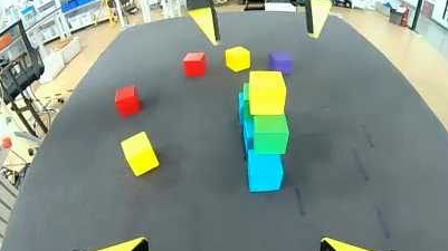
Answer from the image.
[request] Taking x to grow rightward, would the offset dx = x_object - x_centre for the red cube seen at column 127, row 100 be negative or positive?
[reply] negative
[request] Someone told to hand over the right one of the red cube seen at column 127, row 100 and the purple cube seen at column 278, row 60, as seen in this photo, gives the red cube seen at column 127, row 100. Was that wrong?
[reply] yes
